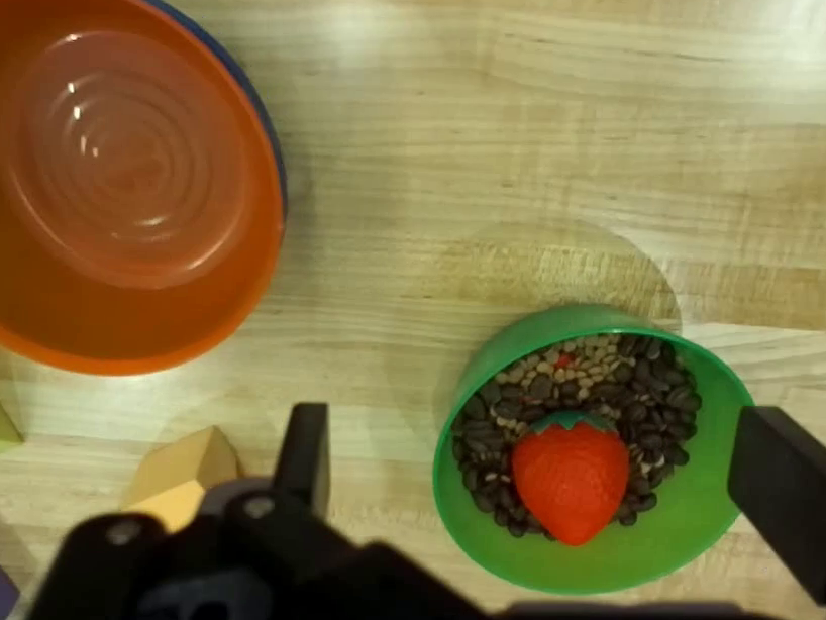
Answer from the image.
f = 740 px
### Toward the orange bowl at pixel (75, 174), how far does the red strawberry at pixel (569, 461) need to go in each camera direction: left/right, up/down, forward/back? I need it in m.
0.177 m left; 0.103 m up; 0.011 m back

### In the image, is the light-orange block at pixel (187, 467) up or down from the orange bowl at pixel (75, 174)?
down

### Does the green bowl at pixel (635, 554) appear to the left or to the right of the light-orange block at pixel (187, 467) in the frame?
right

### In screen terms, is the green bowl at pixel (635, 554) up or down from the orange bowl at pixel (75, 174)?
down

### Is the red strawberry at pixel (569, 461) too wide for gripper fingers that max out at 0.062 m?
no

